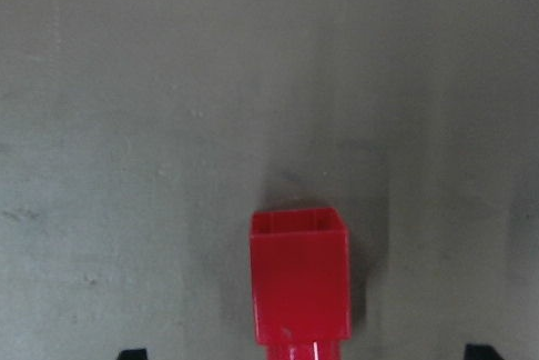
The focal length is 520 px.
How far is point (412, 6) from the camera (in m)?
0.181
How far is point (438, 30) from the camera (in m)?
0.182
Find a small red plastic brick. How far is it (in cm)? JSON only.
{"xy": [298, 245], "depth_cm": 16.2}
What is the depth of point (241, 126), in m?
0.187
